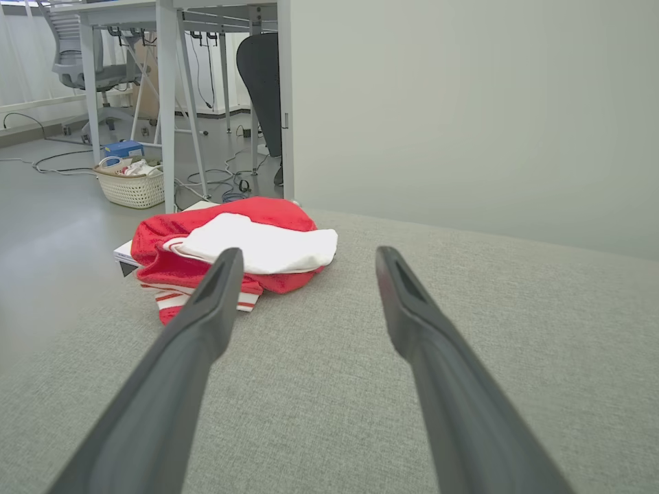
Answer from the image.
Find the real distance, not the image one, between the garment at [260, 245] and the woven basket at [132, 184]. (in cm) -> Approx. 124.4 cm.
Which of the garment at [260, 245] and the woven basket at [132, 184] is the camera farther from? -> The woven basket.
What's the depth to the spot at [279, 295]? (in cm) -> Approx. 33.9 cm.
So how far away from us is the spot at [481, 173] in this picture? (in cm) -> Approx. 66.3 cm.
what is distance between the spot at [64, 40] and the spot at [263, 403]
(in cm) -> Approx. 291.9 cm.
